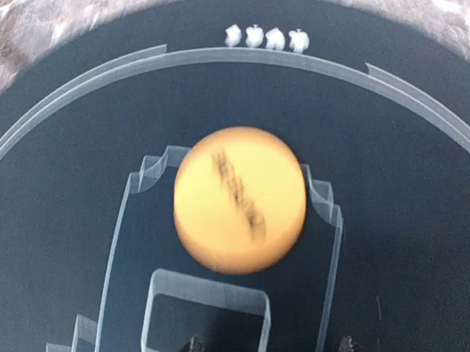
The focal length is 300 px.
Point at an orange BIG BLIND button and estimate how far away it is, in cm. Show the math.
Position in the image: (239, 193)
Endpoints: (240, 127), (240, 274)
Apparent span = 274 − 127 = 147 px
Real span ≈ 5.7 cm
Depth = focal length × real span / apparent span = 300 × 5.7 / 147 = 11.6 cm
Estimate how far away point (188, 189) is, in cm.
11.2
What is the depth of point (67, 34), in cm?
14.9
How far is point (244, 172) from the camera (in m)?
0.113
